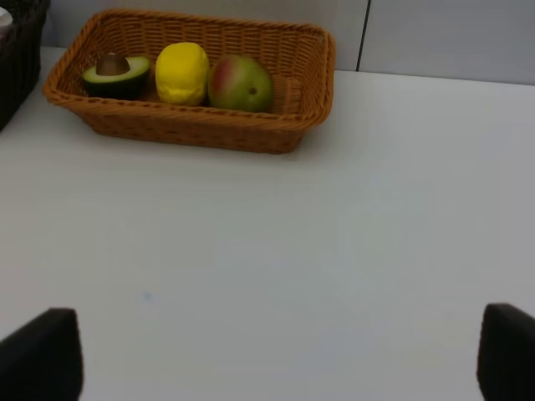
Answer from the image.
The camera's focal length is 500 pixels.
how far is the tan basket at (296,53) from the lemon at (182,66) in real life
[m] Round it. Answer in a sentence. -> Measured in 3D, the distance from the lemon at (182,66) to the tan basket at (296,53) is 0.16 m.
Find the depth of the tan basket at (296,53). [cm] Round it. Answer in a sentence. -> The range from the camera to the tan basket at (296,53) is 60 cm.
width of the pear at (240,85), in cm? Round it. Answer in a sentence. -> The true width of the pear at (240,85) is 6 cm.
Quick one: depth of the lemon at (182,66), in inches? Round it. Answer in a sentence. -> Seen from the camera, the lemon at (182,66) lies at a depth of 20 in.
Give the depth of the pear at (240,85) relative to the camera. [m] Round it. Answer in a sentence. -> The pear at (240,85) lies at roughly 0.49 m from the camera.
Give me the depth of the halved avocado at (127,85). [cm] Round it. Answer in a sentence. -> The halved avocado at (127,85) appears at a camera distance of 54 cm.
